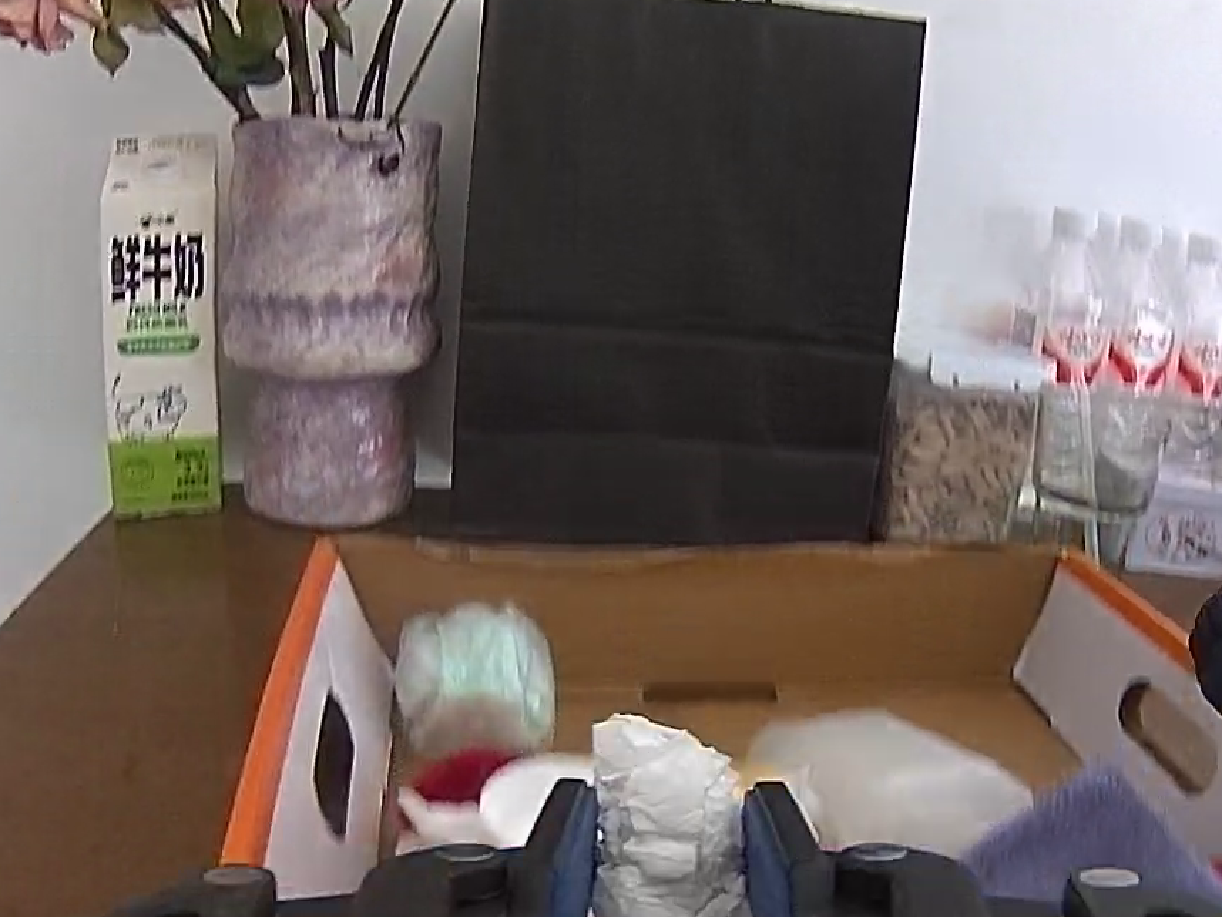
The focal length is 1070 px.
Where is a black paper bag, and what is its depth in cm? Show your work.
Location: (684, 276)
Edges: (464, 255), (899, 292)
Apparent size = √((899 - 464)² + (292 - 255)²) = 437 px
Actual size ≈ 24.9 cm
Distance = focal length · actual size / apparent size = 1070 · 24.9 / 437 = 61.0 cm
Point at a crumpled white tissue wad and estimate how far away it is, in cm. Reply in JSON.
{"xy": [670, 839], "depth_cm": 13.7}
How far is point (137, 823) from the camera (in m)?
0.34
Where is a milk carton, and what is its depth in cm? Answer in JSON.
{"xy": [160, 326], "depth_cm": 57.1}
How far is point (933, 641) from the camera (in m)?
0.47
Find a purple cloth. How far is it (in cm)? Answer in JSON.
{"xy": [1097, 846], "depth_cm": 21.1}
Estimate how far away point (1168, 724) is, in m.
0.38
